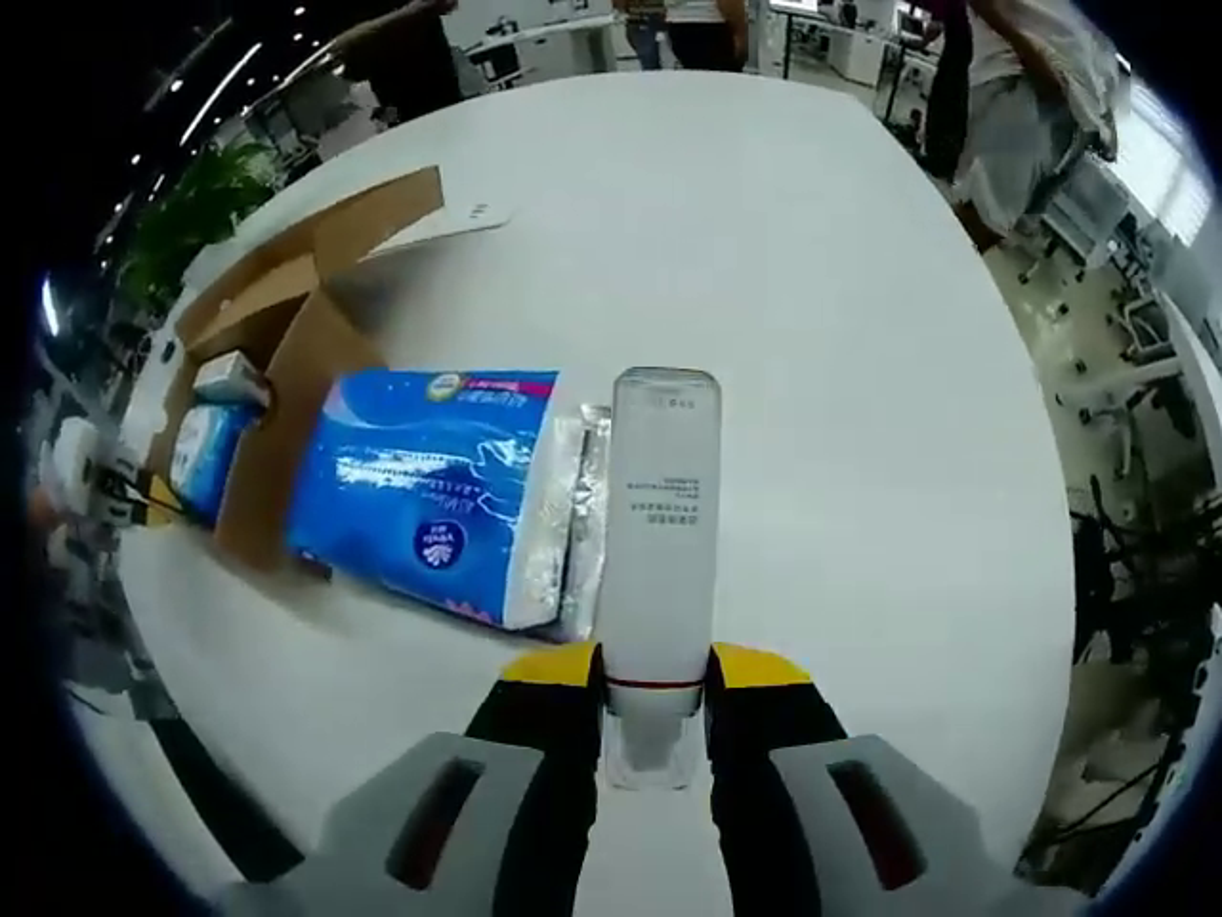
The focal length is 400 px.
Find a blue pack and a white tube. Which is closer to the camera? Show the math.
Blue pack: pixel (430, 488), depth ≈ 12.8 cm
White tube: pixel (659, 516), depth ≈ 9.8 cm
Depths: 9.8 < 12.8
Closer: white tube
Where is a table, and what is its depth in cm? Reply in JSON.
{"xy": [841, 344], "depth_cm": 21.5}
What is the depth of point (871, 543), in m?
0.17
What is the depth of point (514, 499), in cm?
12.8
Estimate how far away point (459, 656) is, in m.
0.17
